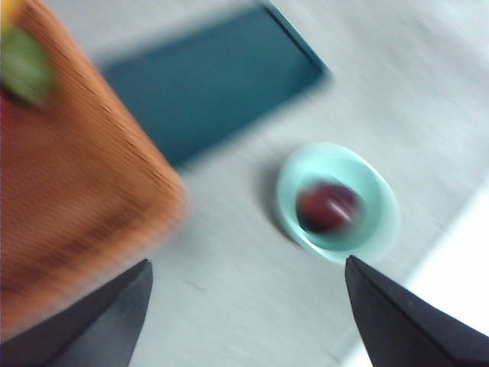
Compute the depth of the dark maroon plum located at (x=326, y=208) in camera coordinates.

The dark maroon plum located at (x=326, y=208) sits about 13.7 inches away.

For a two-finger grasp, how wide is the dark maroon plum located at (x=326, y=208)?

Probably around 2.6 inches.

